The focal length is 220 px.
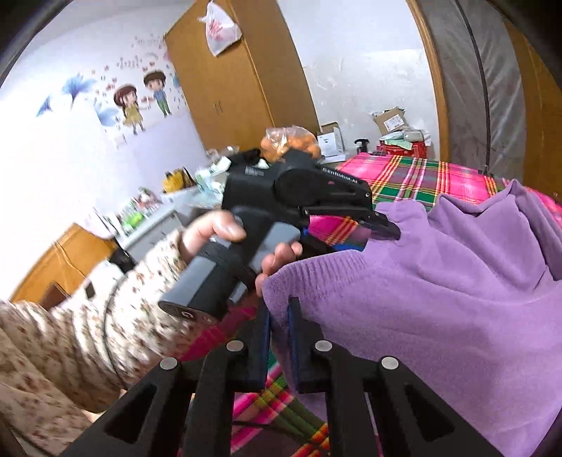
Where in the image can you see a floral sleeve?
(88, 334)

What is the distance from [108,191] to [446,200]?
175.3cm

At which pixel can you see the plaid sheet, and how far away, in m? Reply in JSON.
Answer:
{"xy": [415, 176], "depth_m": 0.420}

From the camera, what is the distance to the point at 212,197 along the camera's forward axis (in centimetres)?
104.4

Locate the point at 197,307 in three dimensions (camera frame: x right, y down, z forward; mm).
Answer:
(-50, 37, 123)

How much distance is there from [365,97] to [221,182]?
1.175m

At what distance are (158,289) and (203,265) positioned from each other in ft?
0.253

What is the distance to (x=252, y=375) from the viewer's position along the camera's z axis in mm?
66

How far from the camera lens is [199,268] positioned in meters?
0.138

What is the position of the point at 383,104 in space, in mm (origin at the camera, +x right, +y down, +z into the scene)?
(722, -981, 1131)

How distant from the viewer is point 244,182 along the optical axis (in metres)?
0.178

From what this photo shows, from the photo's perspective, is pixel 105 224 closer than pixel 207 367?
No

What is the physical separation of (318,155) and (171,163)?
1.180m

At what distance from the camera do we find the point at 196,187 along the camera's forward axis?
4.463ft

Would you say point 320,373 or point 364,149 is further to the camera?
point 364,149

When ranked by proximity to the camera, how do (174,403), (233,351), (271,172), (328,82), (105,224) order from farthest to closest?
(328,82) > (105,224) > (271,172) > (233,351) > (174,403)

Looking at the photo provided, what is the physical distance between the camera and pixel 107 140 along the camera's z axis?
103.7 cm

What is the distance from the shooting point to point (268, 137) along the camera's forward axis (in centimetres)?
102.3

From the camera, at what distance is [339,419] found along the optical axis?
42 millimetres
